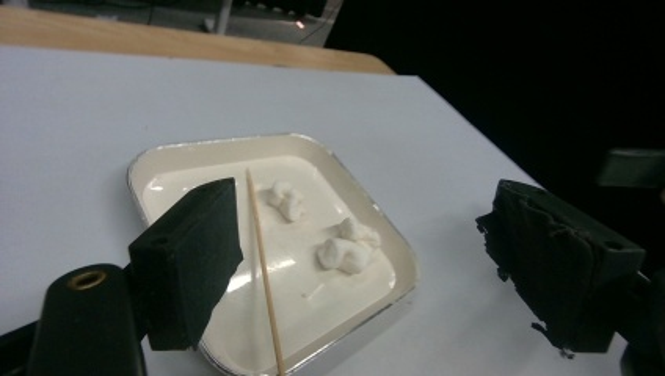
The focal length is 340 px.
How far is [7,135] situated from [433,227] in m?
0.302

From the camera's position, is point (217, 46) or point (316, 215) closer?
point (316, 215)

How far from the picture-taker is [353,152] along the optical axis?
0.330 m

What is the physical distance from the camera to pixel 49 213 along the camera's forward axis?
0.172m

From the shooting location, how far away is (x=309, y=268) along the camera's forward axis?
213mm

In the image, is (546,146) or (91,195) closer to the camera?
(91,195)

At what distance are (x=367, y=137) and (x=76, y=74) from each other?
25.6 centimetres

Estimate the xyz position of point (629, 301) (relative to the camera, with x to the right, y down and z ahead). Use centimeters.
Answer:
(5.6, 2.1, 6.3)

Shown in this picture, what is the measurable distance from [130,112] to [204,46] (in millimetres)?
181

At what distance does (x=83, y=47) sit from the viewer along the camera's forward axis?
30.3 cm

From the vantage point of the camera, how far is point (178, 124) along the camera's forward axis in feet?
0.840

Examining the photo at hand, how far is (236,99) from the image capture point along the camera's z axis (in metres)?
0.310

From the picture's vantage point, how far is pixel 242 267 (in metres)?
0.195

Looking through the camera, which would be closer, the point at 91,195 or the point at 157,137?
the point at 91,195

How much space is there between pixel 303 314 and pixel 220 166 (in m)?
0.118

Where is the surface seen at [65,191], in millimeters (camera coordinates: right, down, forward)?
(-146, 2, 184)

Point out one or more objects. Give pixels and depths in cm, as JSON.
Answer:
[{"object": "wooden skewer", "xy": [264, 274], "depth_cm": 19.6}, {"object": "white tray", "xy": [396, 300], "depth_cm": 20.6}]

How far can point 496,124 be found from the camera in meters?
0.872
